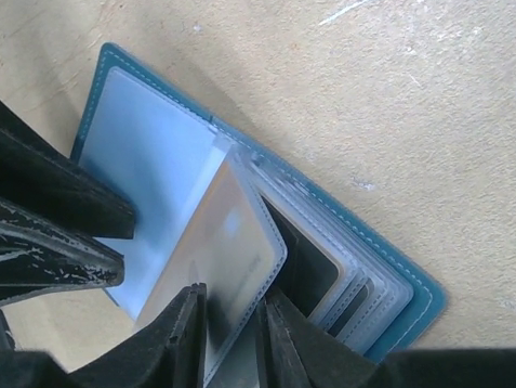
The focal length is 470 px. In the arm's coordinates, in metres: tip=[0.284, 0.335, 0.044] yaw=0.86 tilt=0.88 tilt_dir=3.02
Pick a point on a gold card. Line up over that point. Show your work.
Gold card: at (225, 242)
Where the gripper would land: (230, 308)
Error right in the image ≈ -0.007 m
Error up in the image ≈ 0.019 m
Image right, in the arm's axes = (cos(yaw), sin(yaw)) = (cos(0.86), sin(0.86)) = (0.652, 0.758)
Image up, in the arm's axes = (-sin(yaw), cos(yaw)) = (-0.758, 0.652)
Move = error right · image right + error up · image up = -0.007 · (0.652, 0.758) + 0.019 · (-0.758, 0.652) = (-0.019, 0.007) m
New position = tip + move = (0.284, 0.335) + (-0.019, 0.007) = (0.265, 0.342) m
Distance to move = √((-0.019)² + 0.007²) = 0.02025 m
Already lined up (within 0.02 m)? 0.02025 ≥ 0.02, so no
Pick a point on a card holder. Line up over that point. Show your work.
Card holder: at (410, 291)
Where the gripper would land: (230, 308)
Error right in the image ≈ 0.047 m
Error up in the image ≈ 0.005 m
Image right, in the arm's axes = (cos(yaw), sin(yaw)) = (cos(0.86), sin(0.86)) = (0.652, 0.758)
Image up, in the arm's axes = (-sin(yaw), cos(yaw)) = (-0.758, 0.652)
Move = error right · image right + error up · image up = 0.047 · (0.652, 0.758) + 0.005 · (-0.758, 0.652) = (0.027, 0.039) m
New position = tip + move = (0.284, 0.335) + (0.027, 0.039) = (0.311, 0.374) m
Distance to move = √(0.027² + 0.039²) = 0.047 m
Already lined up (within 0.02 m)? 0.047 ≥ 0.02, so no
